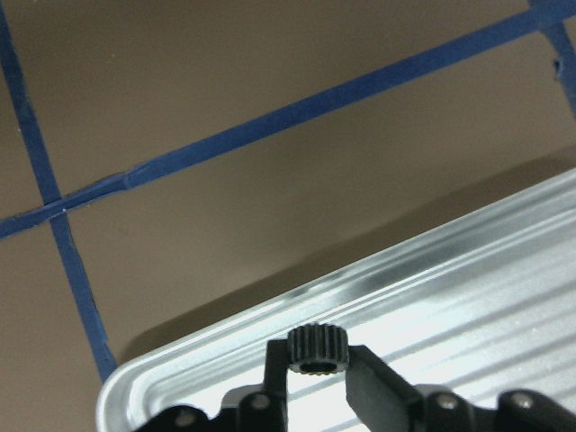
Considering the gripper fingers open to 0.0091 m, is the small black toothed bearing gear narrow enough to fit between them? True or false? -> False.
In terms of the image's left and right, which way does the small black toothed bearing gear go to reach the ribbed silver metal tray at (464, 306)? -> Right.
